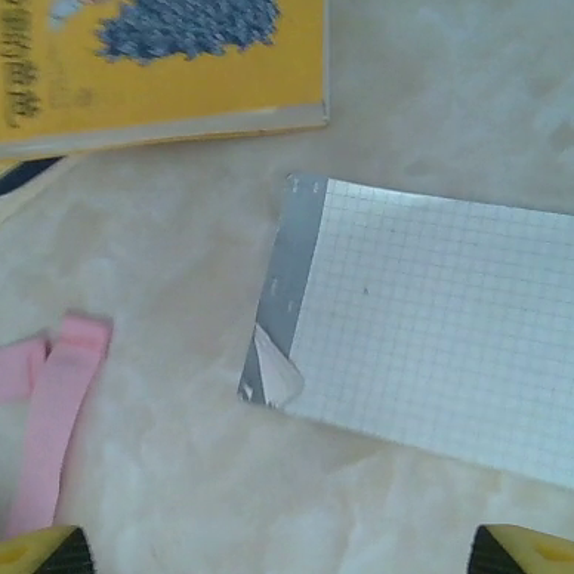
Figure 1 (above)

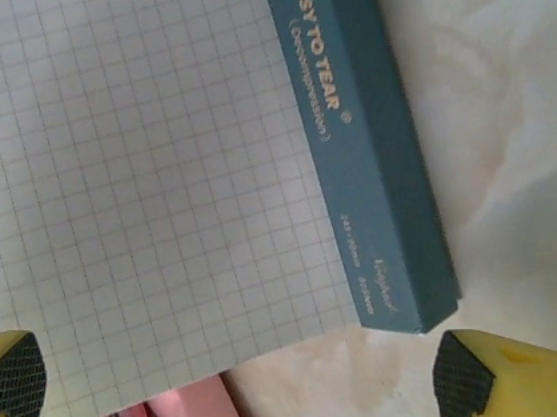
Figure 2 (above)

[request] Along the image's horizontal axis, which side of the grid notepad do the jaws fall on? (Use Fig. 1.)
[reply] left
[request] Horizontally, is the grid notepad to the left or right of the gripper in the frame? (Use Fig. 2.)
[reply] left
